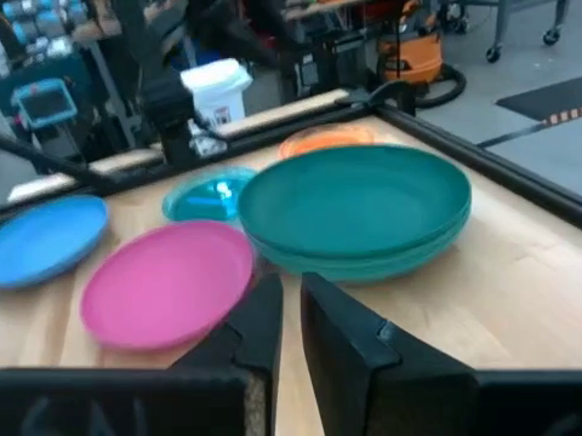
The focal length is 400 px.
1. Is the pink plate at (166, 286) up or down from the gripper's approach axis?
down
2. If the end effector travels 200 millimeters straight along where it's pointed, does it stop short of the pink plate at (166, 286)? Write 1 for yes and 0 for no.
1
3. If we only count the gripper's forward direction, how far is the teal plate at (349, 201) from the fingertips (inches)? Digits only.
15.0
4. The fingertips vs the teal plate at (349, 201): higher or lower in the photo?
lower
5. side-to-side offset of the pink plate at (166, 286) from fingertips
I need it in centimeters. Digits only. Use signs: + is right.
-10.5
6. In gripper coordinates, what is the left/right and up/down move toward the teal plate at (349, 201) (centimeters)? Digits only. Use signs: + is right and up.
11.4, -9.7
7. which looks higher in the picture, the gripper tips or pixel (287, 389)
the gripper tips
